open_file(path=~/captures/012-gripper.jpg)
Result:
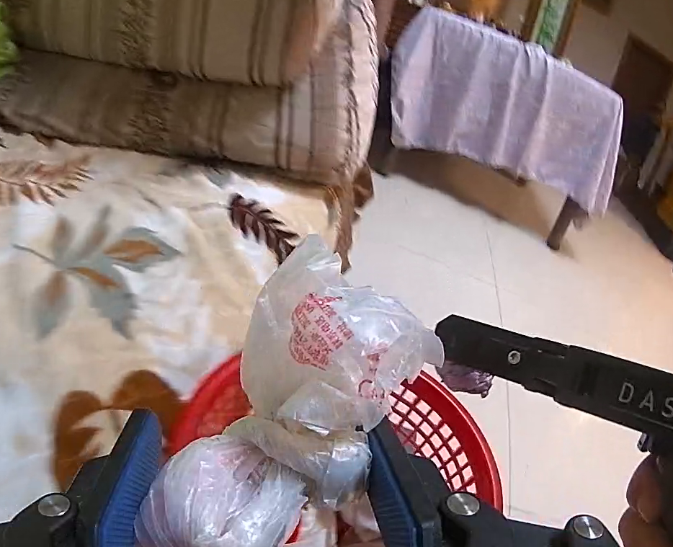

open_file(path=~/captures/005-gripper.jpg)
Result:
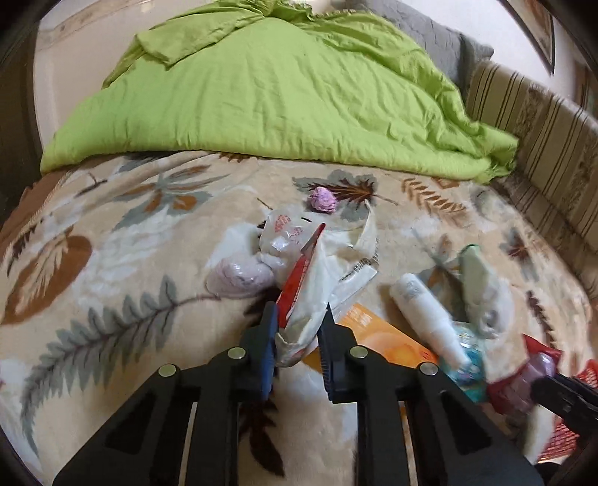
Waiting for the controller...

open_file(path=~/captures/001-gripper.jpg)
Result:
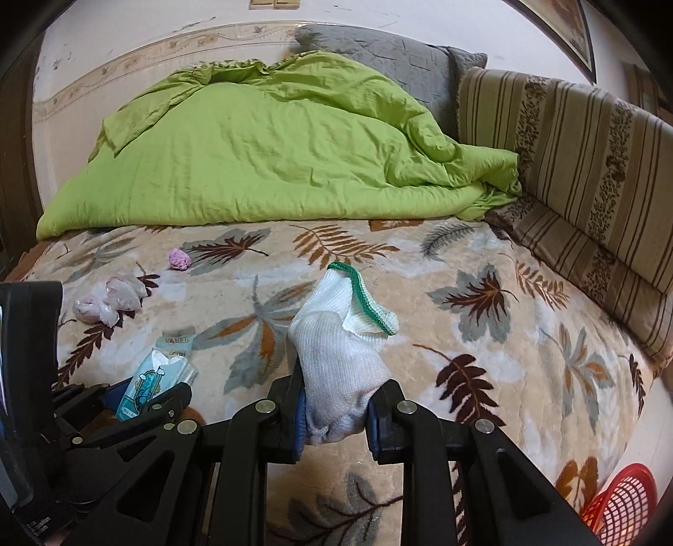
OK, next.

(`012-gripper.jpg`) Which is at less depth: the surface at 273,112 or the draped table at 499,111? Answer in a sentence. Of the surface at 273,112 and the draped table at 499,111, nearest the camera position is the surface at 273,112.
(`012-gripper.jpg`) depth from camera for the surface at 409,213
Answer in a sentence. The distance between the lens and the surface at 409,213 is 163.4cm.
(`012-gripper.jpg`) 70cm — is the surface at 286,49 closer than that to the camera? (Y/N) Y
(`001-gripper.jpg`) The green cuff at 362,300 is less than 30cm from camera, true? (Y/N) Y
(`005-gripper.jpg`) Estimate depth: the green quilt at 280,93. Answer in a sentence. The distance from the camera to the green quilt at 280,93 comes out to 33.5cm.
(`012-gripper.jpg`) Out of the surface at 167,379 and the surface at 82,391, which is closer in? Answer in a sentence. Checking the surface at 167,379 against the surface at 82,391, the one with less depth is the surface at 82,391.
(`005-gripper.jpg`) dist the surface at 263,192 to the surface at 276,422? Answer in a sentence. Taking depth into account, the surface at 263,192 and the surface at 276,422 are 24.1cm apart.
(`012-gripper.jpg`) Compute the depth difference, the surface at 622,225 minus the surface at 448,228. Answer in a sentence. The range offset of the surface at 622,225 beyond the surface at 448,228 is 101.2cm.
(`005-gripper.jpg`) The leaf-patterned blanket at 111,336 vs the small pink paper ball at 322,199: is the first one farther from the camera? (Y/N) N
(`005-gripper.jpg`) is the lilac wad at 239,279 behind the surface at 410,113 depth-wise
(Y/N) N
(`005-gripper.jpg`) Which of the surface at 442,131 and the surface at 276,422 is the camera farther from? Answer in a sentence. Measured from the camera, the farther of the surface at 442,131 and the surface at 276,422 is the surface at 442,131.
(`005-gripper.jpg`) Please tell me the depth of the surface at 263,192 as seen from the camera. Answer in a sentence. The surface at 263,192 is at a depth of 27.5cm.
